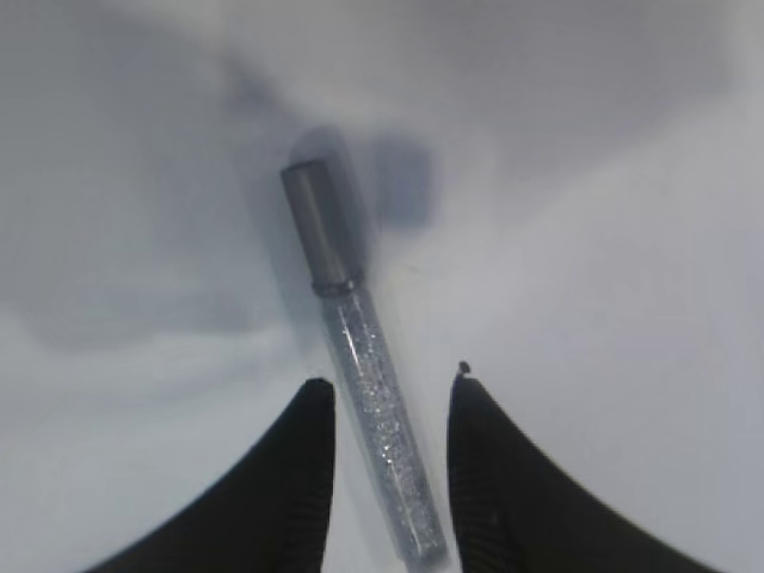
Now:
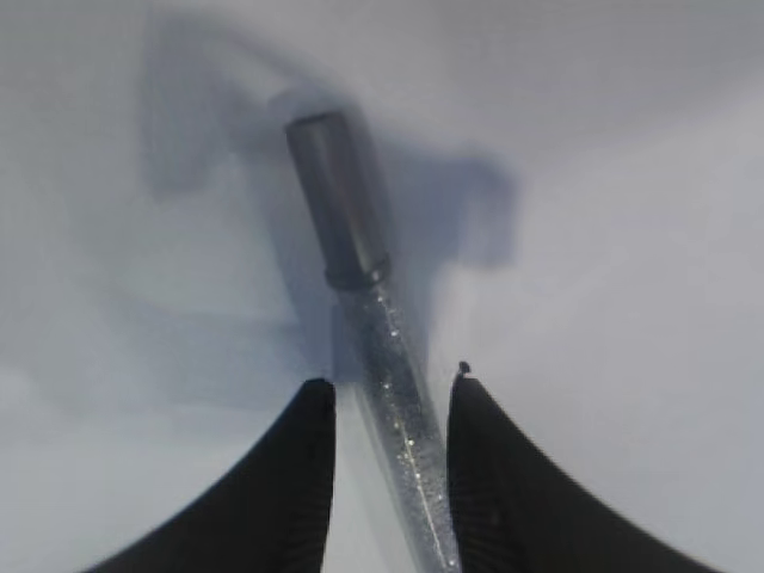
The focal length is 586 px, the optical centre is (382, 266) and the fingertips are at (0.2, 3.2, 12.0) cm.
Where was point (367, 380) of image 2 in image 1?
[352, 373]
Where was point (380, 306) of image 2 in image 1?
[355, 309]
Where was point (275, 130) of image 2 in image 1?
[273, 172]
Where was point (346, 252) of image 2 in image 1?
[328, 268]
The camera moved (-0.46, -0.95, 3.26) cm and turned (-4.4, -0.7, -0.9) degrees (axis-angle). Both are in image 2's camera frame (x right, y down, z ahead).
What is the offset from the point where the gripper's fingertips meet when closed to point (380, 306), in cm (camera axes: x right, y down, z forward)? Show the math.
Match in image 1: (355, 309)
Lens distortion: small
With the camera's turn undone = (355, 309) rotated by (4.4, 0.7, 0.9) degrees = (362, 264)
Parallax in y = 264 - 306 = -42 px
Pixels from centre = 264 - 266 = -2 px
Depth = (focal length · move down - pixels from centre · move ahead) / parallax = (586 · (-0.95) - (-2) · 3.26) / (-42) = (-556.7 - (-6.52)) / (-42) = -550.18 / (-42) = 13.1 cm
Right of the camera = (x - centre x) · depth / focal length = (380 - 382) · 13.1 / 586 = 0.0 cm
Down from the camera = (y - centre y) · depth / focal length = (306 - 266) · 13.1 / 586 = 0.9 cm
From the fingertips = (right, down, depth) - fingertips = (0.0, 0.9, 13.1) - (0.2, 3.2, 12.0) = (-0.2, -2.3, 1.1) cm
Between the fingers? no
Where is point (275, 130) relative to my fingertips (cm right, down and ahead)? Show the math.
Match in image 1: (273, 172)
Lens distortion: small
With the camera's turn undone = (273, 172) rotated by (4.4, 0.7, 0.9) degrees = (281, 124)
Parallax in x = 281 - 275 = 6 px, too small to triangulate
Estimated depth ≈ 11.5 cm
Right of the camera = (x - centre x) · depth / focal length = (275 - 382) · 11.5 / 586 = -2.1 cm
Down from the camera = (y - centre y) · depth / focal length = (130 - 266) · 11.5 / 586 = -2.7 cm
From the fingertips = (right, down, depth) - fingertips = (-2.1, -2.7, 11.5) - (0.2, 3.2, 12.0) = (-2.3, -5.9, -0.5) cm
Between the fingers? no
